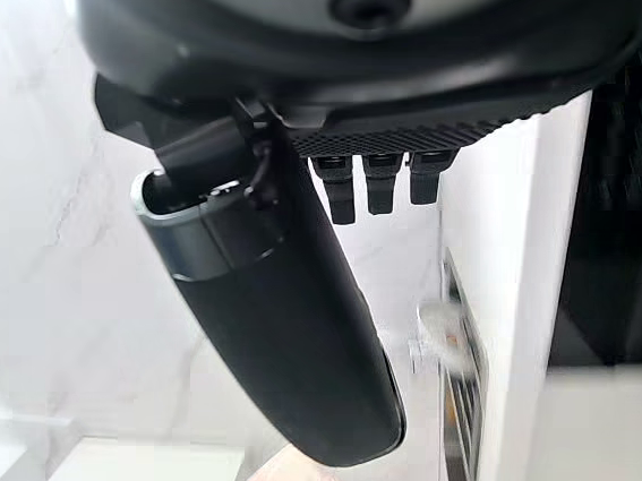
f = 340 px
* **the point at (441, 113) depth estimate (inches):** 2.4
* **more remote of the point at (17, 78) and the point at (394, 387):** point at (17, 78)
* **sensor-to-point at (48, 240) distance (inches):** 34.2
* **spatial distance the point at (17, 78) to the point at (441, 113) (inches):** 41.0
